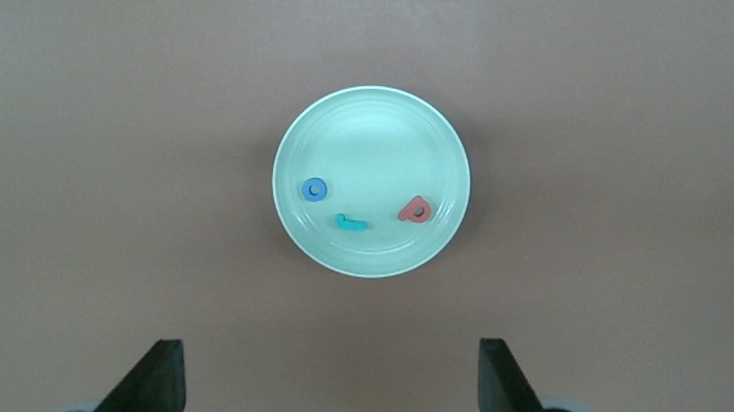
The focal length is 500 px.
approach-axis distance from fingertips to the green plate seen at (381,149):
35.5 cm
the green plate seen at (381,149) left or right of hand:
right
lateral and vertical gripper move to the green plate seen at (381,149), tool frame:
2.7 cm right / 4.3 cm up
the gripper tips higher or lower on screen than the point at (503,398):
higher
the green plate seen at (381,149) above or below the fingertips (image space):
above
